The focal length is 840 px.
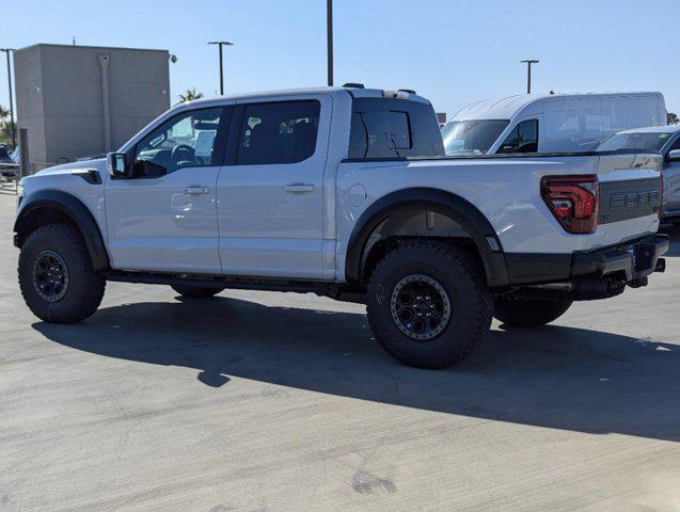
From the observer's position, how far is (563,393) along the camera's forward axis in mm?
5324

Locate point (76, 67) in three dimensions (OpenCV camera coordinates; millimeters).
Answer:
(-10520, -7517, 33438)

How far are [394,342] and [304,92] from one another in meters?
2.09

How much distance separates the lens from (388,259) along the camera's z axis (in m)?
5.93

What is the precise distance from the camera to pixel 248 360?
626 cm

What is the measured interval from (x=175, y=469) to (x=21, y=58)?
1358 inches

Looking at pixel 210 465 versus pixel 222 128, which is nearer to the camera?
pixel 210 465

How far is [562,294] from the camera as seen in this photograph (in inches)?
222

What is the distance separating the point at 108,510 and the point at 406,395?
2211 mm

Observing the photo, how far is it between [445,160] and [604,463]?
7.97ft

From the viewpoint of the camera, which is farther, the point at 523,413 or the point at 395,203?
the point at 395,203

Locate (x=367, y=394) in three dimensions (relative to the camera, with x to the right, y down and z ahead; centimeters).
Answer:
(18, 88, 534)

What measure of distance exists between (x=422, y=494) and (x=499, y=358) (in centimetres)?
264

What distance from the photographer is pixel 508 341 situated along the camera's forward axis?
6.82 metres

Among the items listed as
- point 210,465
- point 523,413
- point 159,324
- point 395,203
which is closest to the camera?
point 210,465

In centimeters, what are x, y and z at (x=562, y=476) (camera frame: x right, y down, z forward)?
(104, 104, 394)

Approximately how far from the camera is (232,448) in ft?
14.3

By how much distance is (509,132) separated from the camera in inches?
603

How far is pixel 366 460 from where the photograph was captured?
4.17 metres

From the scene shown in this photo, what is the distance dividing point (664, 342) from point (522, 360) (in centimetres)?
131

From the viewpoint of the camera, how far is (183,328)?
7504mm

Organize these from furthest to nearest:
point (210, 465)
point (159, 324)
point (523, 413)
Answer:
point (159, 324), point (523, 413), point (210, 465)

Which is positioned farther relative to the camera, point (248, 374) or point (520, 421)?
point (248, 374)
